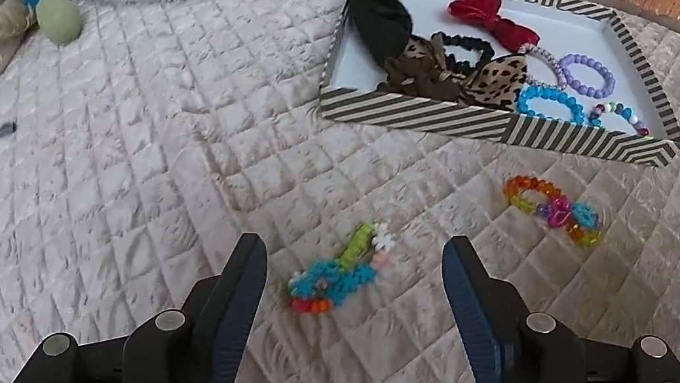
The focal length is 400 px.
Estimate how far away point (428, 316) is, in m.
0.220
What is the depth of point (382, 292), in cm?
22.9
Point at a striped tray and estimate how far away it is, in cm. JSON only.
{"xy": [341, 103], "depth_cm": 30.6}
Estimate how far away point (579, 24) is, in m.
0.439
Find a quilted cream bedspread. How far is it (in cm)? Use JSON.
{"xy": [173, 132], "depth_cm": 30.6}
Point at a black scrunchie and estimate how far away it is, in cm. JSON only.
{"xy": [381, 17], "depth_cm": 34.8}
